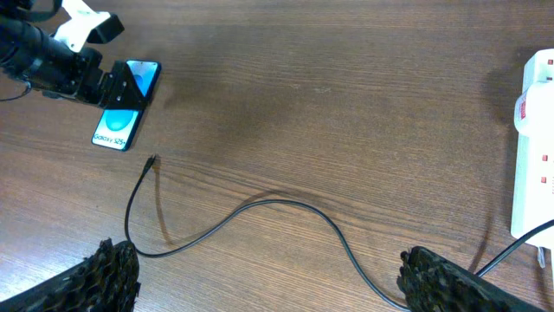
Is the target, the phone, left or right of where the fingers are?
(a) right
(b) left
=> (b)
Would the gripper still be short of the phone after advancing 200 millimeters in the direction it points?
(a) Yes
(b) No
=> (a)
